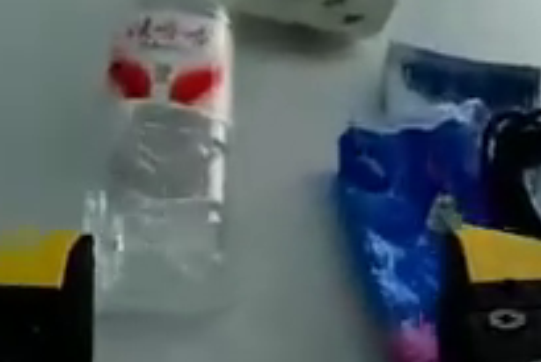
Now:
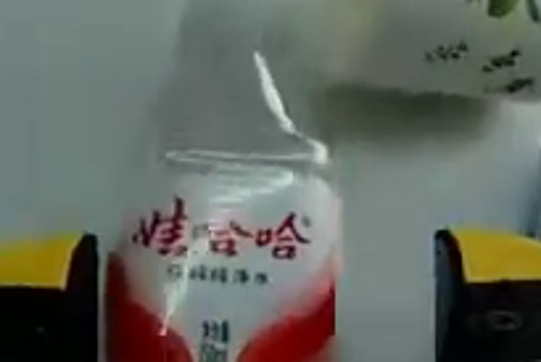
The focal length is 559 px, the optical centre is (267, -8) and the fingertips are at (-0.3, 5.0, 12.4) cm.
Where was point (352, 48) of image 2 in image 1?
out of view
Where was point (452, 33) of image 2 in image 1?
out of view
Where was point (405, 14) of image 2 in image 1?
out of view
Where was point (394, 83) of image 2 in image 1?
[268, 13]
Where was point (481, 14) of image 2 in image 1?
out of view
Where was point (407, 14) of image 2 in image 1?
out of view
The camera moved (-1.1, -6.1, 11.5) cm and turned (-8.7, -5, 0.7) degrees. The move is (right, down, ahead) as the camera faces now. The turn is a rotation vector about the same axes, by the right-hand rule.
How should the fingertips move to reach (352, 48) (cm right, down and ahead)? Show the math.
Match in image 1: out of view, so can't triangulate
Estimated depth ≈ 16.0 cm
Right of the camera = (x - centre x) · depth / focal length = (352 - 267) · 16.0 / 559 = 2.4 cm
Down from the camera = (y - centre y) · depth / focal length = (48 - (-8)) · 16.0 / 559 = 1.6 cm
From the fingertips = (right, down, depth) - fingertips = (2.4, 1.6, 16.0) - (-0.3, 5.0, 12.4) = (2.7, -3.4, 3.6) cm
If I closed now, would that point be between the fingertips? no
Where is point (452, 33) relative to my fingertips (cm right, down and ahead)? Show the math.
Match in image 1: out of view, so can't triangulate
Estimated depth ≈ 15.2 cm
Right of the camera ≈ 5.2 cm
Down from the camera ≈ 1.1 cm
From the fingertips = (right, down, depth) - fingertips = (5.2, 1.1, 15.2) - (-0.3, 5.0, 12.4) = (5.5, -3.9, 2.8) cm
If I closed now, would that point be between the fingertips? no
